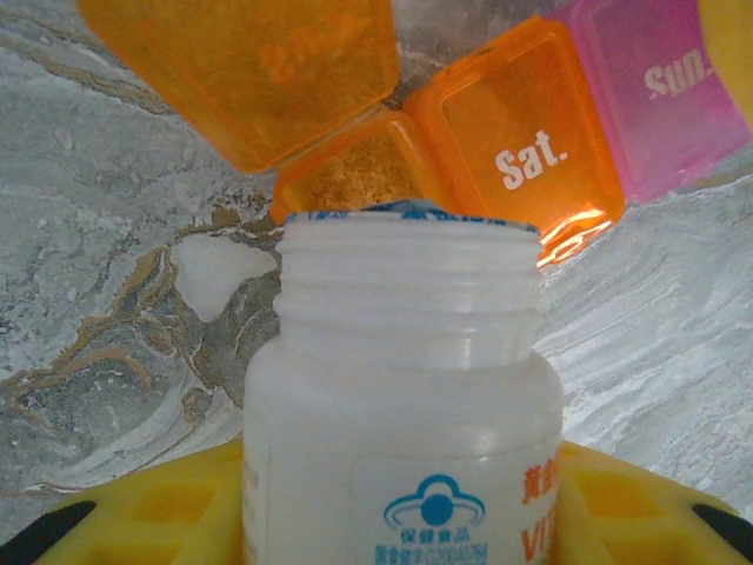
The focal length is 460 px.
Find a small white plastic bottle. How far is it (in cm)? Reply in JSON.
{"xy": [400, 389], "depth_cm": 5.3}
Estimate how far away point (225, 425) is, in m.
0.11
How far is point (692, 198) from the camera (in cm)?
11.5
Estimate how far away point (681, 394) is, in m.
0.14
